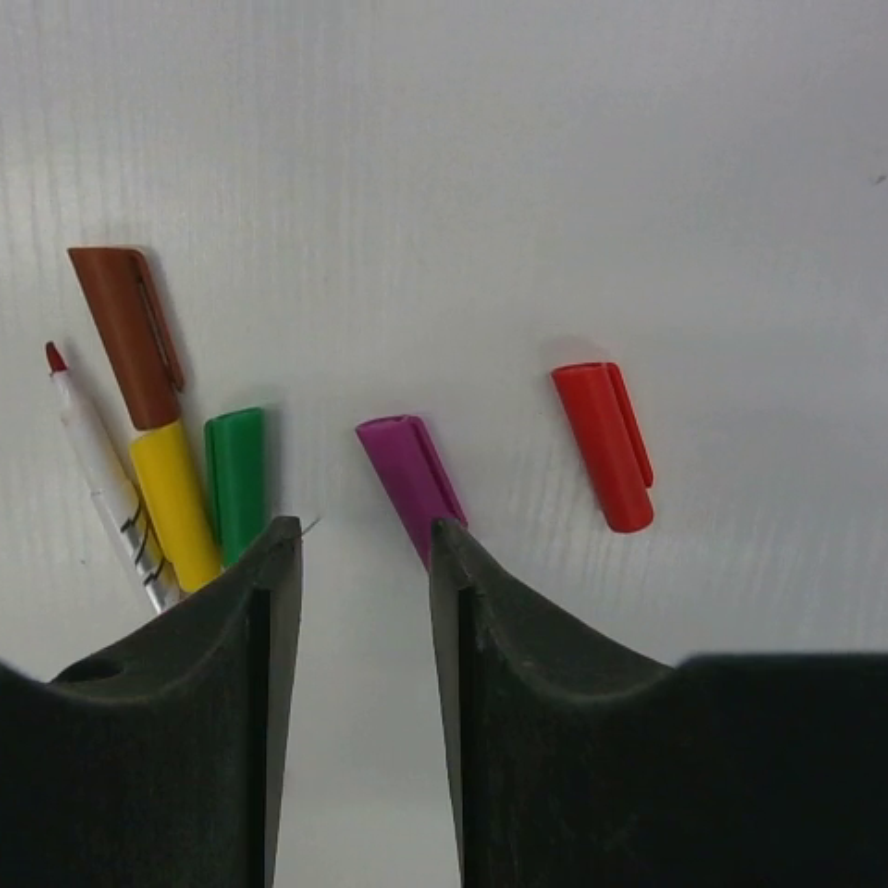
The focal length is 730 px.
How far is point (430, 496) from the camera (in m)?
0.166
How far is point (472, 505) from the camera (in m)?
0.174
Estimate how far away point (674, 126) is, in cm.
14.7
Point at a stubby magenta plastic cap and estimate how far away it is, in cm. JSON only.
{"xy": [404, 472], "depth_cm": 16.4}
